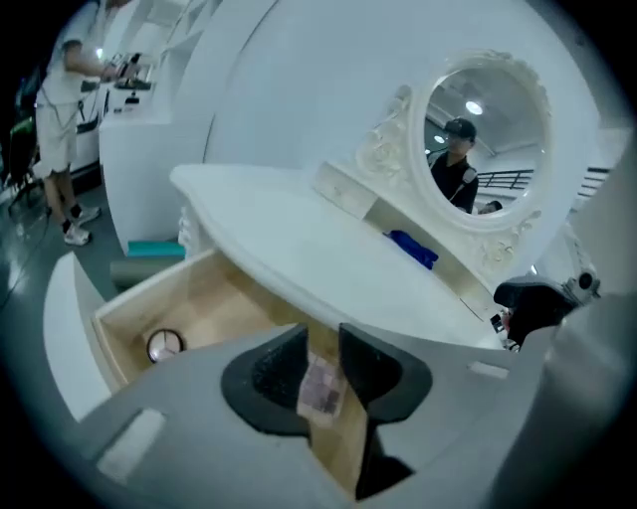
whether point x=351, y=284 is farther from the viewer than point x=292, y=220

no

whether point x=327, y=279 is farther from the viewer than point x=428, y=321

no

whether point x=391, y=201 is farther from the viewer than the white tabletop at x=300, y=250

yes

